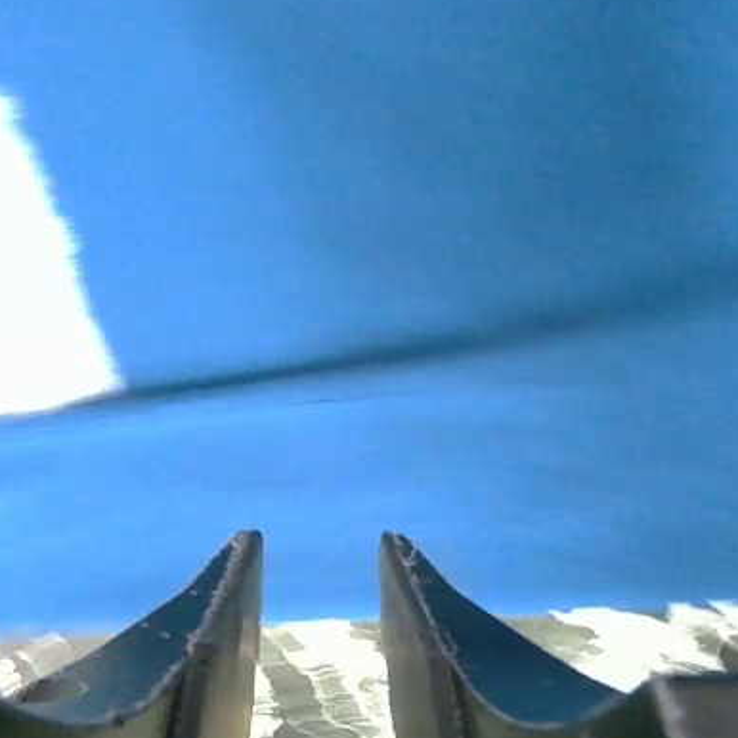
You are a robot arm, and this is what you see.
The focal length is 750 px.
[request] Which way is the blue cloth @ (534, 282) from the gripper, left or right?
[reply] Right
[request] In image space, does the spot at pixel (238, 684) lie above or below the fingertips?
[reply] Below
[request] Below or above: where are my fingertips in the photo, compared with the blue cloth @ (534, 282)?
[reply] Below
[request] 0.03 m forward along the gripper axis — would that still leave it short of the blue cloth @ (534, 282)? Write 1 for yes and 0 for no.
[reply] 1
